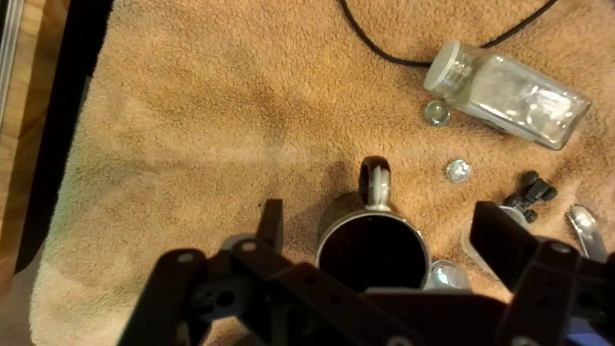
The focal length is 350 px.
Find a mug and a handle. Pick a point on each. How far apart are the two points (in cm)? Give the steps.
Mug: at (372, 255), depth ≈ 26.4 cm
Handle: at (375, 177), depth ≈ 22.2 cm
Gap in the image plane ≈ 5.9 cm
Depth gap = 26.4 - 22.2 = 4.2 cm
Straight-line distance = sqrt(gap in the image plane^2 + depth gap^2) = sqrt(5.9^2 + 4.2^2) = 7.2 cm
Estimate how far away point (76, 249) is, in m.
0.318
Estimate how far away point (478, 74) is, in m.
0.235
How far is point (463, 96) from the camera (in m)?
0.244
